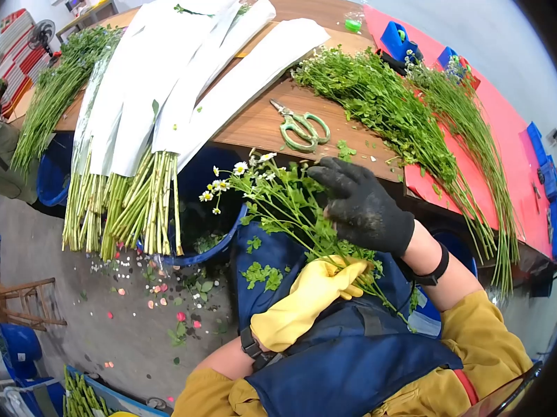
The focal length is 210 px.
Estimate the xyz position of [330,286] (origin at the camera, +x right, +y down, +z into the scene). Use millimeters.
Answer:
(79, 115, 295)

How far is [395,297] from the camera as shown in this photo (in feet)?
1.378

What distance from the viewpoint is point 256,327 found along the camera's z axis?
287mm

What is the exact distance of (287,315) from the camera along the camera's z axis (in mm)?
280

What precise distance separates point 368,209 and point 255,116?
1.040 feet

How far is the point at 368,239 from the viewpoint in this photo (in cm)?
25.5

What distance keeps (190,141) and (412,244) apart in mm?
411

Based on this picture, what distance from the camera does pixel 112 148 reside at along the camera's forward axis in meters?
0.346

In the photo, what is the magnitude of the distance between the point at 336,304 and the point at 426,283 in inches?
6.79

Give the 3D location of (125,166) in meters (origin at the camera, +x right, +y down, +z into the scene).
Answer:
(-0.280, -0.079, 0.317)

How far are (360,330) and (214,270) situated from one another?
899 mm

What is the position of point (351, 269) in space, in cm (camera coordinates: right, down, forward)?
(11.3, 9.3, 30.5)

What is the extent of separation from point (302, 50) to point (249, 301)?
2.072 ft

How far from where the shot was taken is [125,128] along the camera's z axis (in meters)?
0.311

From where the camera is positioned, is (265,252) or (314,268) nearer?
(314,268)

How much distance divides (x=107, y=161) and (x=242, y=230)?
385 millimetres

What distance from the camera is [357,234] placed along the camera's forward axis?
268mm

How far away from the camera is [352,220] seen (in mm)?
261

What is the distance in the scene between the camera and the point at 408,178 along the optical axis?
397mm
